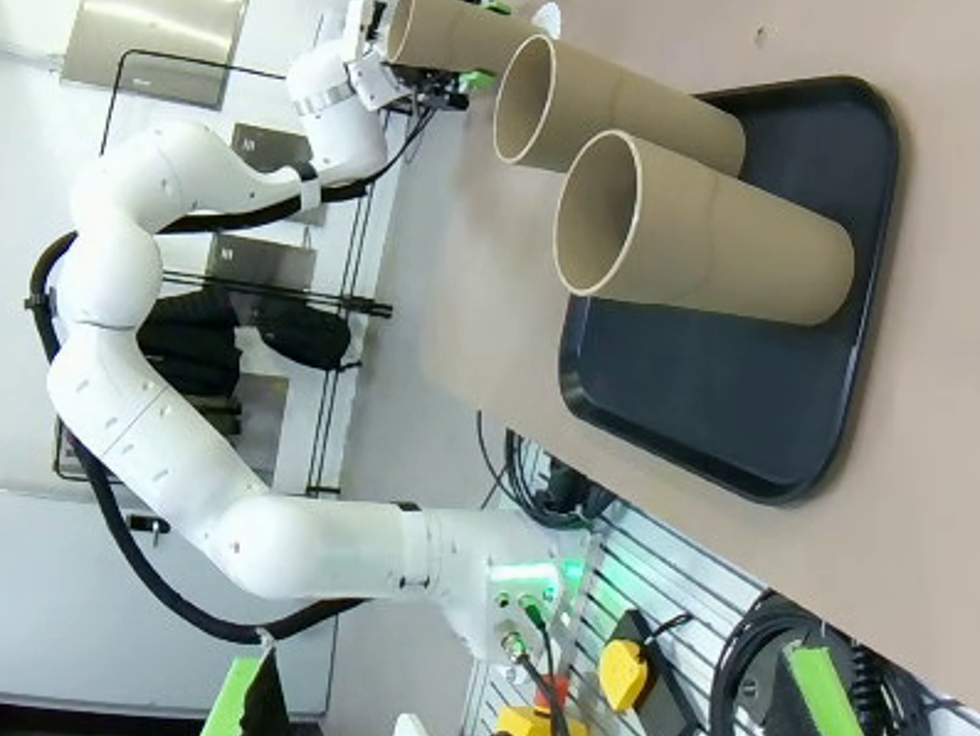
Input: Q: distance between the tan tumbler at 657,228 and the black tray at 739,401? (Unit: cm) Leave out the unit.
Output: 19.4
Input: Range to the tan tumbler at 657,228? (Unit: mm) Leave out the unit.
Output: 412
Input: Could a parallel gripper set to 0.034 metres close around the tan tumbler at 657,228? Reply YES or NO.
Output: NO
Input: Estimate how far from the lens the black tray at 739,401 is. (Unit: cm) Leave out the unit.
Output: 57.1
